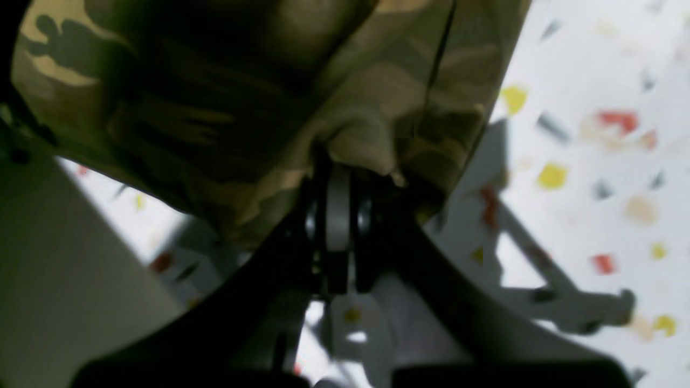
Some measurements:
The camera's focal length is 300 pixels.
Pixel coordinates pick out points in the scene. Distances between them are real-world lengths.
Compute the norm of the vector from pixel (452, 170) to pixel (487, 124).

Roughly 29 millimetres in a straight line.

Compute the norm of the vector from pixel (508, 183) to pixel (506, 278).

Roughly 45 millimetres in a straight line.

Compute the norm of the vector from pixel (434, 160) to pixel (623, 151).

Roughly 83 millimetres in a straight line.

Tell me how far into the scene pixel (506, 87) sits, measured from the camera.

Depth: 143 millimetres.

What's the camera depth reading for pixel (434, 160)?

Somewhere near 140 millimetres.

Are the camera and pixel (623, 151) more than 85 millimetres apart?

yes

Pixel (508, 183) — depth?

141 millimetres from the camera.

How far into the scene is pixel (487, 124), counting from the camera?

Maybe 143 millimetres.

